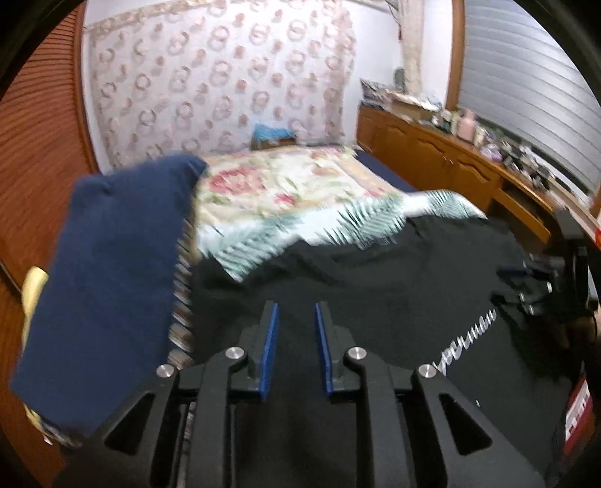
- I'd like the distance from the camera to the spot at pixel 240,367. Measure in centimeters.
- Roughly 7.1 cm
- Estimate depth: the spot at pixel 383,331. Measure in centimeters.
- Roughly 18.9 cm
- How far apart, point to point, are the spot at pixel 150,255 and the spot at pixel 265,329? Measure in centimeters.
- Roughly 9.7 cm
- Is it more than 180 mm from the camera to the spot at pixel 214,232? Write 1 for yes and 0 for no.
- 1
